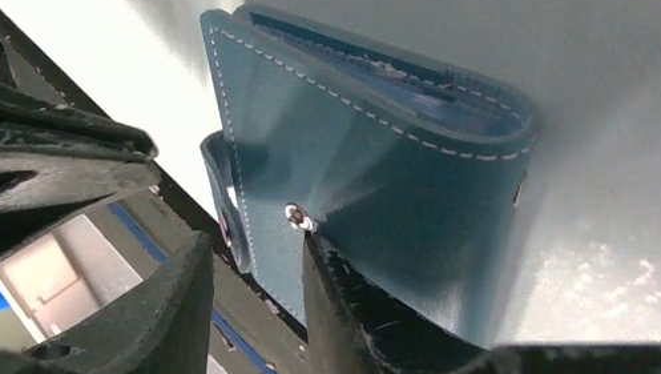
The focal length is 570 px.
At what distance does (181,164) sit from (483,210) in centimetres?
14.6

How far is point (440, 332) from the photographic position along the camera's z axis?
8.5cm

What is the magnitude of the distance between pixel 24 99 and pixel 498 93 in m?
0.12

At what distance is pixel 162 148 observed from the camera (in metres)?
0.23

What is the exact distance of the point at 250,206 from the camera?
6.41 inches

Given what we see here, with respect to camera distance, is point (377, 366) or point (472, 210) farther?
point (472, 210)

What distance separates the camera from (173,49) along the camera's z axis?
0.571 feet

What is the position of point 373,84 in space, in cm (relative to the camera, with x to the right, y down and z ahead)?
(0.8, -2.0, 11.3)

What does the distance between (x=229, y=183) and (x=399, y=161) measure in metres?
0.07

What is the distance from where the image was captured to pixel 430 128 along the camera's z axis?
0.321ft

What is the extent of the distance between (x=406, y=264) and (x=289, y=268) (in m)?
0.05

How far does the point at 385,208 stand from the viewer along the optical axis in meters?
0.12

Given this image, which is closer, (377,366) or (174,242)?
(377,366)

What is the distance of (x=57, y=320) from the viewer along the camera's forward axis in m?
0.52

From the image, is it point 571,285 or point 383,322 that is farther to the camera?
point 571,285

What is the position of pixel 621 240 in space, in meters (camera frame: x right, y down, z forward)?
(0.050, 0.009, 0.106)

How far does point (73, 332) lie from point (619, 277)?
9.5 cm

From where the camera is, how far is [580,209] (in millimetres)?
108

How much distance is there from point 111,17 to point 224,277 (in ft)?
0.40

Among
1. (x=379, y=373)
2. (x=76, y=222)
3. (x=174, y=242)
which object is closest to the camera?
(x=379, y=373)

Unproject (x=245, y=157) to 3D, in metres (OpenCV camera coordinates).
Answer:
(-0.023, -0.008, 0.149)

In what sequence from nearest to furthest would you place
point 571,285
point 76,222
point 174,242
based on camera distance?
1. point 571,285
2. point 174,242
3. point 76,222

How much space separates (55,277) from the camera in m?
0.50
